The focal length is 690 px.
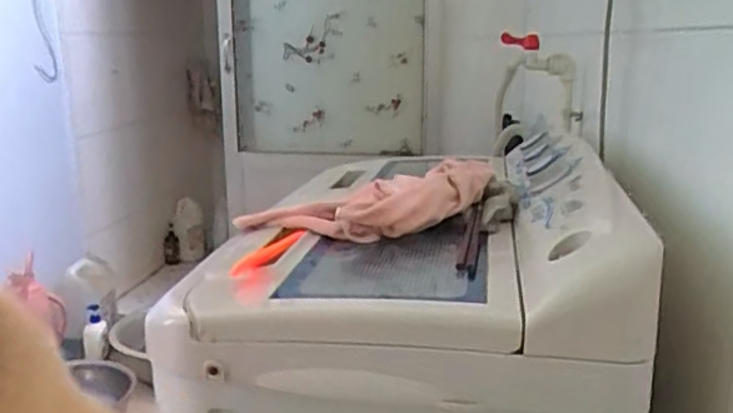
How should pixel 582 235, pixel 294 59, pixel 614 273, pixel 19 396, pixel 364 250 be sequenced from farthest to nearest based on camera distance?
pixel 294 59, pixel 364 250, pixel 582 235, pixel 614 273, pixel 19 396

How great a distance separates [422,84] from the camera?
85.53 inches

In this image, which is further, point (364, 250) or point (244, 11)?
point (244, 11)

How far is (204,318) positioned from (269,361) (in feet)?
0.224

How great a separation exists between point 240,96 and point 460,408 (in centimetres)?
211.6

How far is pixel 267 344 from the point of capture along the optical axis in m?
0.574

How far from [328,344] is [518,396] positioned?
156 millimetres

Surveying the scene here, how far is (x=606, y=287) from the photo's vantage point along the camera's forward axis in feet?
1.681

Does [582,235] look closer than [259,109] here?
Yes

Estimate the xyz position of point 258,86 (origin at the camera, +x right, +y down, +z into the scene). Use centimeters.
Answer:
(-36.9, -40.8, 237.1)

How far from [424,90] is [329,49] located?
344mm

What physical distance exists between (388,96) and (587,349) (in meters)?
1.850

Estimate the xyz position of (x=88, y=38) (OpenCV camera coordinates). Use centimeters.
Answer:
(-100.8, -60.9, 251.5)

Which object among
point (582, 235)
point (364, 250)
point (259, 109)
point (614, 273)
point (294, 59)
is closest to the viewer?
point (614, 273)

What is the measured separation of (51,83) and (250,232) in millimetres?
1950

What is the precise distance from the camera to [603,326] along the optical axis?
20.22 inches

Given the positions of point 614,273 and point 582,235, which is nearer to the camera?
point 614,273

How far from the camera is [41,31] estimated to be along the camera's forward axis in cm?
239.7

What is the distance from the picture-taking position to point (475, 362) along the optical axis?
54.3 centimetres

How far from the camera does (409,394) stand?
0.558 metres

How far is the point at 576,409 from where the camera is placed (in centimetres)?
54.0

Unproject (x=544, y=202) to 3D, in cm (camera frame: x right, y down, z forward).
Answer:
(19.6, -0.5, 76.3)

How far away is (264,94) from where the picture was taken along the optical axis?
2.368 m
